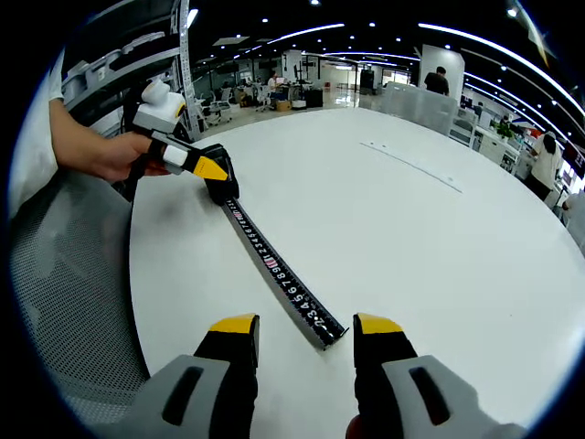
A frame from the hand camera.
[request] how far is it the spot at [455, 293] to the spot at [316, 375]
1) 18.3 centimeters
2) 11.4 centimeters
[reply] 1
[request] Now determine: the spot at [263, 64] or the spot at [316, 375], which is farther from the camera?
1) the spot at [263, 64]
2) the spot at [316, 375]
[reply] 1
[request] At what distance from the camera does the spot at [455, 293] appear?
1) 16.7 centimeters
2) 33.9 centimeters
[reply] 1
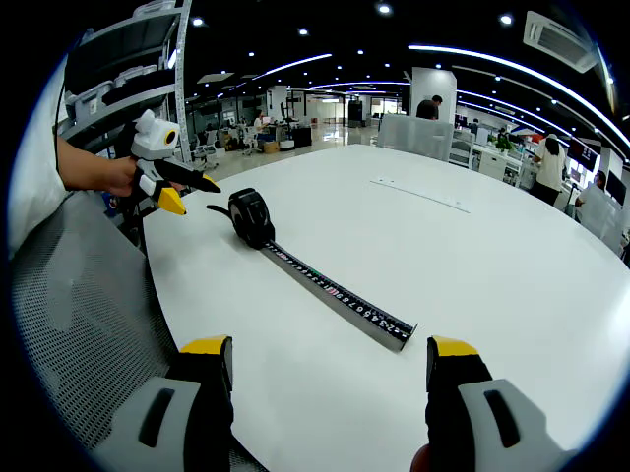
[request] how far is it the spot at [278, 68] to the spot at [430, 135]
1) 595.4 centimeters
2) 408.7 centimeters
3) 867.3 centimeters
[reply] 1
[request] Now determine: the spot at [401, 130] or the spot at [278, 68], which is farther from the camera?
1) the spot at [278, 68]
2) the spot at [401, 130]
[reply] 1
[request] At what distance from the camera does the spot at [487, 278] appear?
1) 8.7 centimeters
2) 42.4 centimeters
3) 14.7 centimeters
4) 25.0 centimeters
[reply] 4
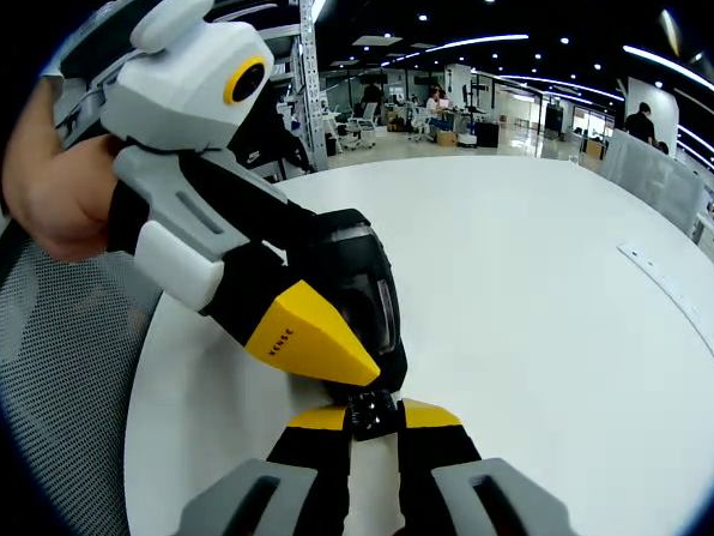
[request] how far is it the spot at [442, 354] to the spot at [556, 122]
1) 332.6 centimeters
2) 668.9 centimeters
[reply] 2
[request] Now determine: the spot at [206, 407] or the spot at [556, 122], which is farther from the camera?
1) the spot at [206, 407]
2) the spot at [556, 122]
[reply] 2
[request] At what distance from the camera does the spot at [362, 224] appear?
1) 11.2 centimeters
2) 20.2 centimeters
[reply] 1
